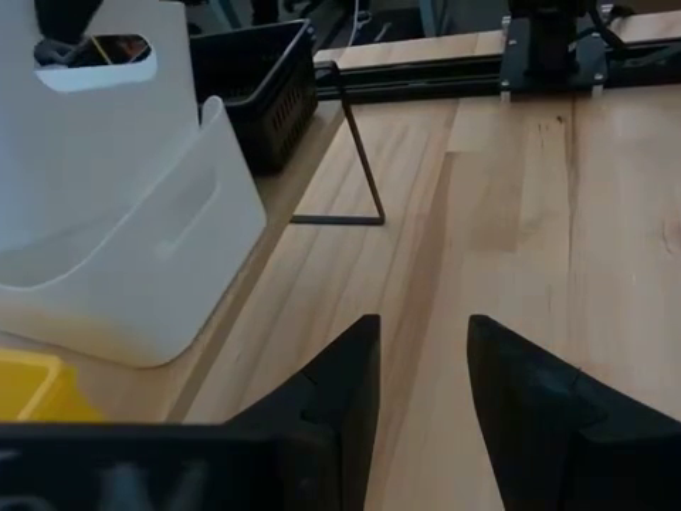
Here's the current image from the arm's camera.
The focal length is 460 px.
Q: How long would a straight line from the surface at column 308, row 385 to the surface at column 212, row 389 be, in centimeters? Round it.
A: 37 cm
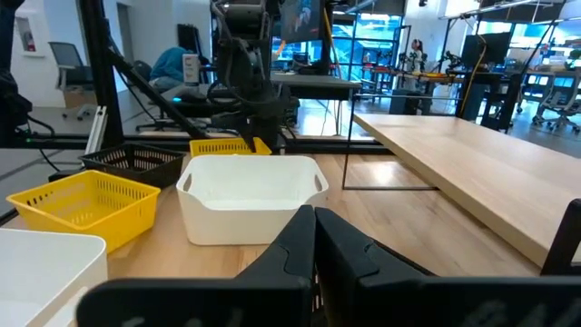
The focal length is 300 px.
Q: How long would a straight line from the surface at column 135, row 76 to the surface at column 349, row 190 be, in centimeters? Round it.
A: 54 cm
